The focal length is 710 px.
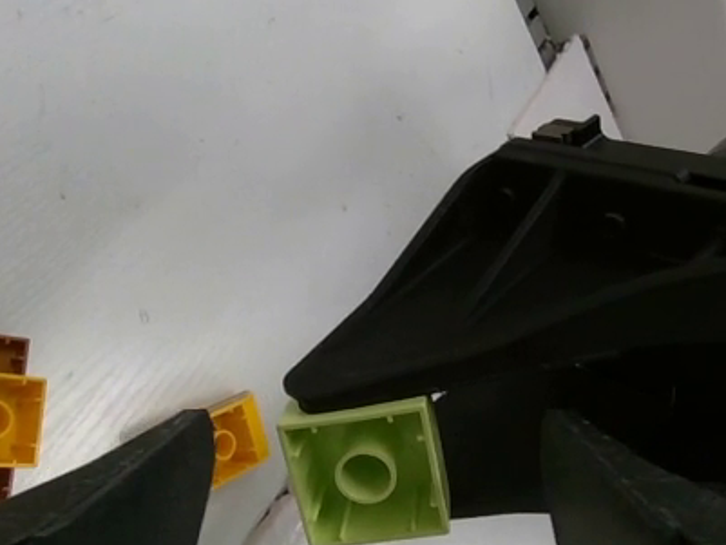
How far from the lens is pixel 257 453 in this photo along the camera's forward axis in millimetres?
329

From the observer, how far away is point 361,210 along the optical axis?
441 mm

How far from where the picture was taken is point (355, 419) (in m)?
0.143

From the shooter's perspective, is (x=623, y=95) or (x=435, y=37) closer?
(x=435, y=37)

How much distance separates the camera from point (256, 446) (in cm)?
32.9

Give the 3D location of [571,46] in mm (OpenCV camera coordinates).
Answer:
(199, -215, 690)

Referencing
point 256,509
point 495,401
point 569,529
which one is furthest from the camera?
point 256,509

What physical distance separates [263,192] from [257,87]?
0.187 ft

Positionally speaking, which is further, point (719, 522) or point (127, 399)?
point (127, 399)

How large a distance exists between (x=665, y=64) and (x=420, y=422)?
0.650 meters

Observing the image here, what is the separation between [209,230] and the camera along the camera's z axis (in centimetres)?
35.6

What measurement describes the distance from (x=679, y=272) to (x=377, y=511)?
3.11 inches

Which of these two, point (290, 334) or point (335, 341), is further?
point (290, 334)

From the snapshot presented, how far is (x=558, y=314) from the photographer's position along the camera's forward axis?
137mm

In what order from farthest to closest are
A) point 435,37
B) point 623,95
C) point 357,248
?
1. point 623,95
2. point 435,37
3. point 357,248

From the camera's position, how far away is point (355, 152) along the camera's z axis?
1.463ft

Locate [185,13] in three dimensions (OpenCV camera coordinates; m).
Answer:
(-0.087, -0.126, 0.366)

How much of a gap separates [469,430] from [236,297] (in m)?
0.207

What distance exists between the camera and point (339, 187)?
43.0 cm

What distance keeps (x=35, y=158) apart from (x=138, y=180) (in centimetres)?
4.6

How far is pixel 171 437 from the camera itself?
0.416 ft

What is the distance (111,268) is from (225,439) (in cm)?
9.1

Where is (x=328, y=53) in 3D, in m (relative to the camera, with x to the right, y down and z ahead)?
(-0.020, -0.130, 0.441)
